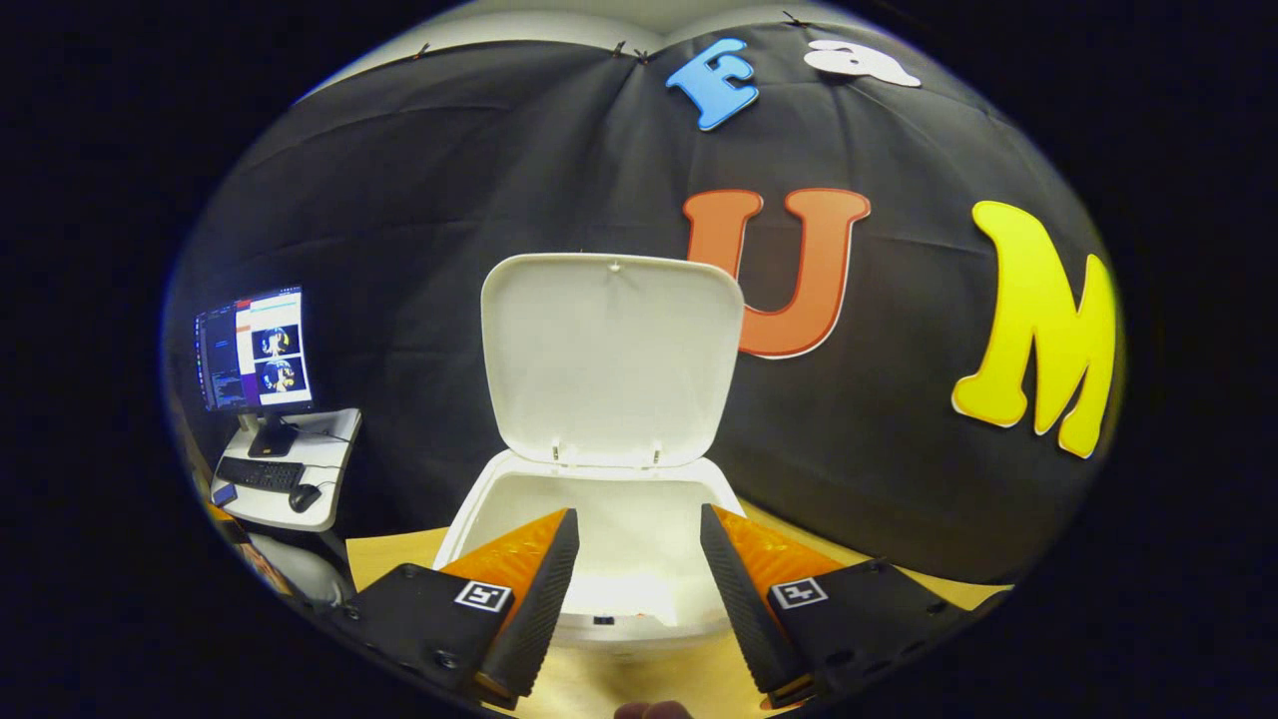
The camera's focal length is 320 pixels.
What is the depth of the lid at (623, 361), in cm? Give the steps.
Physical span ≈ 19.0 cm
Edges: (484, 355), (734, 366)
Span in pixels = √((734 - 484)² + (366 - 355)²) = 250 px
Distance from the camera = focal length × physical span / span in pixels = 320 × 19.0 / 250 = 24.3 cm
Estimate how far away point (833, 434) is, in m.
0.379
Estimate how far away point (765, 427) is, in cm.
44.5
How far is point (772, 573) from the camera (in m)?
0.075
